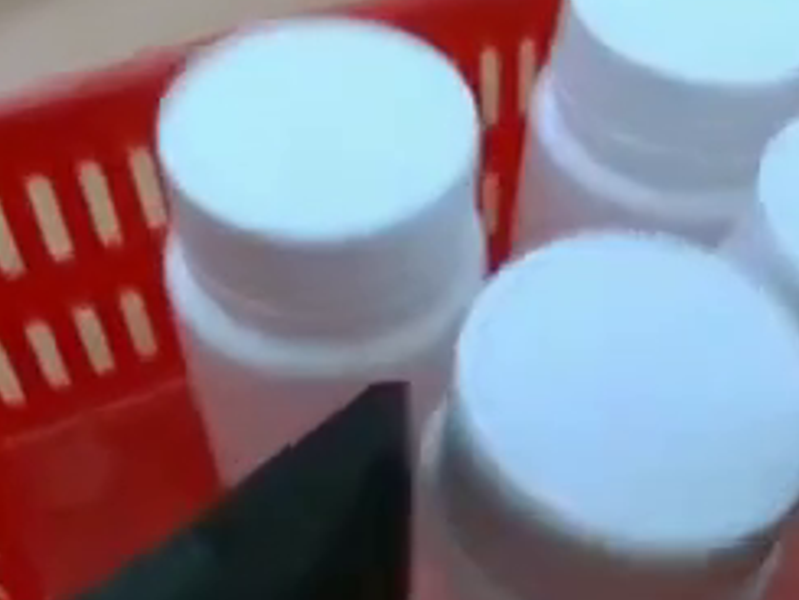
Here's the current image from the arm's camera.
**Judging by the image, how wide do you think the white cap near (321, 112) is in metres?**
0.032 meters

